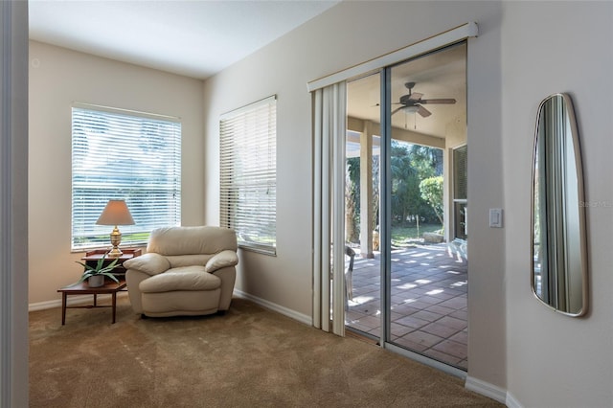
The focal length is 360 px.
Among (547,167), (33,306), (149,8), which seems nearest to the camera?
(547,167)

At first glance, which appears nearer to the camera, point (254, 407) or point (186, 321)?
point (254, 407)

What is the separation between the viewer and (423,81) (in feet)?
8.79

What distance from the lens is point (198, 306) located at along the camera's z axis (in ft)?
11.4

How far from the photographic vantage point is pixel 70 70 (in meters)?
4.12

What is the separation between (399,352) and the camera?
2.75 m

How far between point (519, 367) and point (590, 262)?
2.92ft

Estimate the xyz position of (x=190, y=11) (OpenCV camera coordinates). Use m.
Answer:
(-1.06, -1.76, 3.27)

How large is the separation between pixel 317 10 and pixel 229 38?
3.54 ft

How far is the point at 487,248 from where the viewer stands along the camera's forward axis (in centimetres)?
225

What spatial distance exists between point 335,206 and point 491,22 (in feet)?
5.78

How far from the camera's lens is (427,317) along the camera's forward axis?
2.71 metres

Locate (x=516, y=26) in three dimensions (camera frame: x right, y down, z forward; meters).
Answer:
(1.18, -1.00, 2.00)

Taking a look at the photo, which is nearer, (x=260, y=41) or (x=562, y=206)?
(x=562, y=206)

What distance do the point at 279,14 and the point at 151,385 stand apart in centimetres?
320

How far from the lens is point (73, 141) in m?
4.16

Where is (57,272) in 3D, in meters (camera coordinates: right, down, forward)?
(-2.83, 0.78, 4.06)

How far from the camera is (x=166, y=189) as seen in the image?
4.87 m

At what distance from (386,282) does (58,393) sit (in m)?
2.33

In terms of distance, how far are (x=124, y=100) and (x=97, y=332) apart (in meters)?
2.80

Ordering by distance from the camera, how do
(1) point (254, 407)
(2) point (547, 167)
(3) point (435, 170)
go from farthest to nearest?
(3) point (435, 170), (1) point (254, 407), (2) point (547, 167)

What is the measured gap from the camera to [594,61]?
4.63 feet

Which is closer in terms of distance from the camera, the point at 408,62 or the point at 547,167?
the point at 547,167
